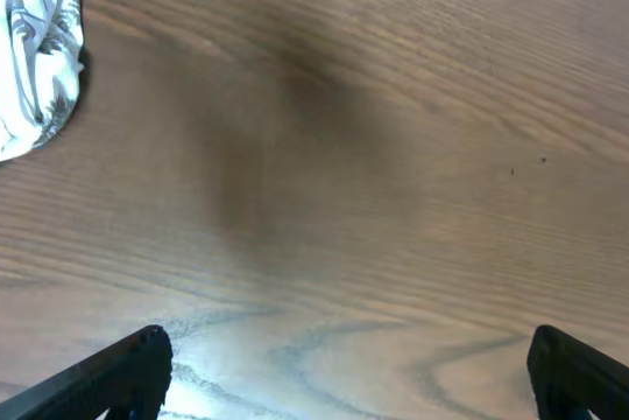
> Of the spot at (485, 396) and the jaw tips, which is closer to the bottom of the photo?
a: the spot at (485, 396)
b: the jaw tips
a
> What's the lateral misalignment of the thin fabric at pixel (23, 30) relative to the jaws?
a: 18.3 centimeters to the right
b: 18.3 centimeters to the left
b
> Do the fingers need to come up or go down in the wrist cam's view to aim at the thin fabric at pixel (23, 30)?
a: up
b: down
a
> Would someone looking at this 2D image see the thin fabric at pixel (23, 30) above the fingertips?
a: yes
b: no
a
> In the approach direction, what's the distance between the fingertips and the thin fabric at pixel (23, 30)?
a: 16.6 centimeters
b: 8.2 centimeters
a
